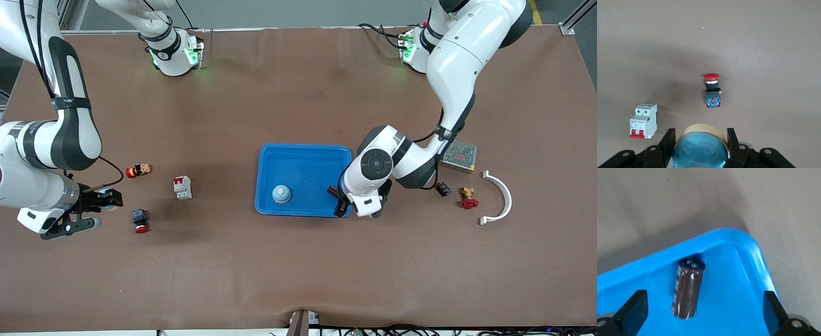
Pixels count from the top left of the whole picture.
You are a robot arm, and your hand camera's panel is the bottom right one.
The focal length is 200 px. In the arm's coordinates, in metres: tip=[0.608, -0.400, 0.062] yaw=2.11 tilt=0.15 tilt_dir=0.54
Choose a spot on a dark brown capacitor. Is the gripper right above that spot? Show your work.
Dark brown capacitor: pixel (689, 288)
Spot straight below the gripper: (708, 267)
Gap right in the image ≈ -0.020 m
Gap up in the image ≈ -0.010 m
Image right, in the arm's axes = (cos(yaw), sin(yaw)) = (cos(2.11), sin(2.11)) = (-0.513, 0.858)
Image up, in the arm's axes = (-sin(yaw), cos(yaw)) = (-0.858, -0.513)
Move = gap right × image right + gap up × image up = -0.020 × (-0.513, 0.858) + (-0.010) × (-0.858, -0.513) = (0.019, -0.012) m
Goal = tip + move = (0.608, -0.400) + (0.019, -0.012) = (0.627, -0.412) m
Distance to move = √(0.019² + (-0.012)²) = 0.022 m
Lined up (within 0.02 m)? 0.022 ≥ 0.02, so no
